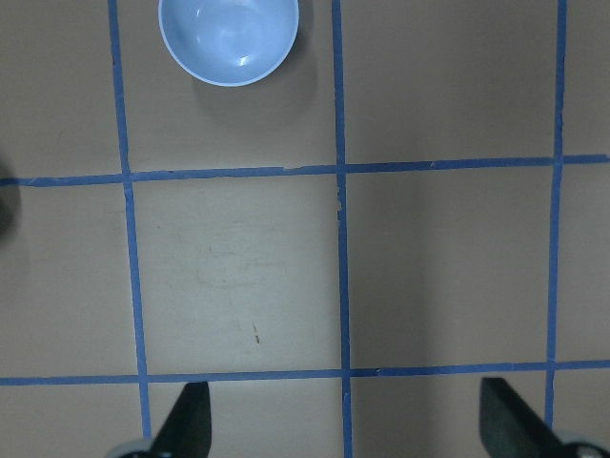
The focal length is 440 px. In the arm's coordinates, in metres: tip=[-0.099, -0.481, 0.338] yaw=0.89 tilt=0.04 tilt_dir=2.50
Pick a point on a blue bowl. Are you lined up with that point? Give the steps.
Blue bowl: pixel (227, 42)
Spot straight below the gripper: (321, 257)
Offset right in the image ≈ -0.097 m
Offset up in the image ≈ 0.239 m
Image right, in the arm's axes = (cos(yaw), sin(yaw)) = (cos(0.89), sin(0.89)) = (0.629, 0.777)
Image up, in the arm's axes = (-sin(yaw), cos(yaw)) = (-0.777, 0.629)
Move = offset right × image right + offset up × image up = -0.097 × (0.629, 0.777) + 0.239 × (-0.777, 0.629) = (-0.247, 0.075) m
Goal = tip + move = (-0.099, -0.481) + (-0.247, 0.075) = (-0.346, -0.406) m
Distance to move = √((-0.247)² + 0.075²) = 0.258 m
Lined up (within 0.02 m)? 0.258 ≥ 0.02, so no
